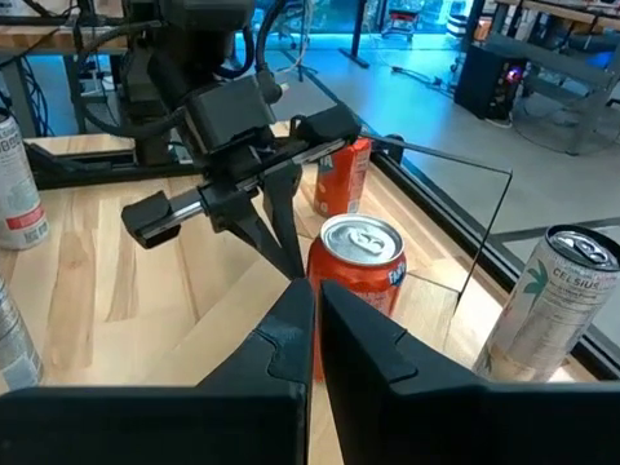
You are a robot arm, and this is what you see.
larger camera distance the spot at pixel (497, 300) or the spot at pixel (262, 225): the spot at pixel (497, 300)
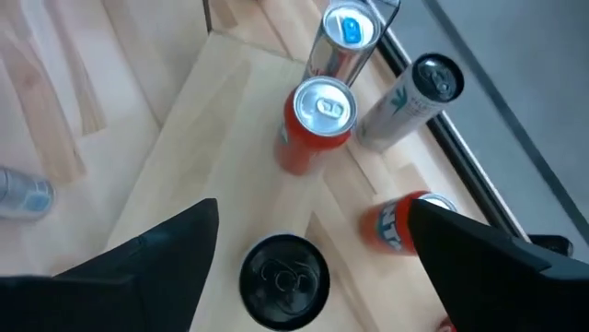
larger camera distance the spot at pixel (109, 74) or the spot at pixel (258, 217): the spot at pixel (109, 74)
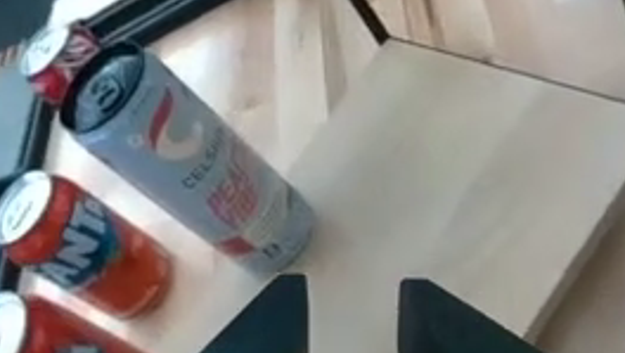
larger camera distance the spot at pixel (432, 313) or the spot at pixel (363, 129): the spot at pixel (363, 129)
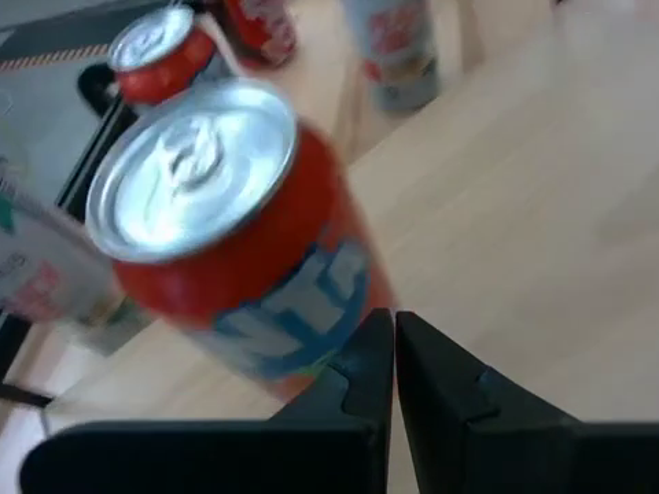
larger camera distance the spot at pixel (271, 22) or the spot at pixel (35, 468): the spot at pixel (271, 22)
